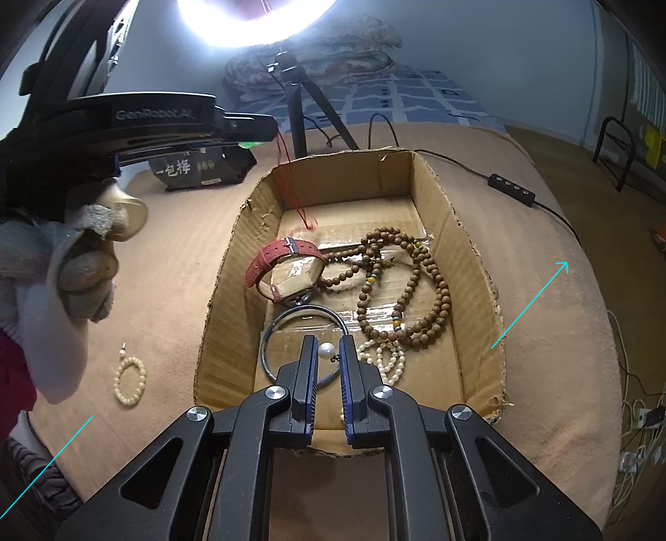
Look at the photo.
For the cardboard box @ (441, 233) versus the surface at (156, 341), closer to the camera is the cardboard box @ (441, 233).
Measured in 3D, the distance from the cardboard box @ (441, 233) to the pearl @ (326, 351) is 0.139m.
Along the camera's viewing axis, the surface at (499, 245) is 0.219m out.
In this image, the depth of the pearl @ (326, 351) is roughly 0.126m.
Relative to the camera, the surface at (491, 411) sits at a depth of 0.095m.
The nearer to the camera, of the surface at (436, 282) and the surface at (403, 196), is the surface at (436, 282).
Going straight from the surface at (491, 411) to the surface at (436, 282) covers 0.121m.
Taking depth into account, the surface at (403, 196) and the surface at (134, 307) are 0.368m apart.
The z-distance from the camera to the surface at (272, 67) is 0.249m.
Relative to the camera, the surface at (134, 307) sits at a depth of 0.265m.
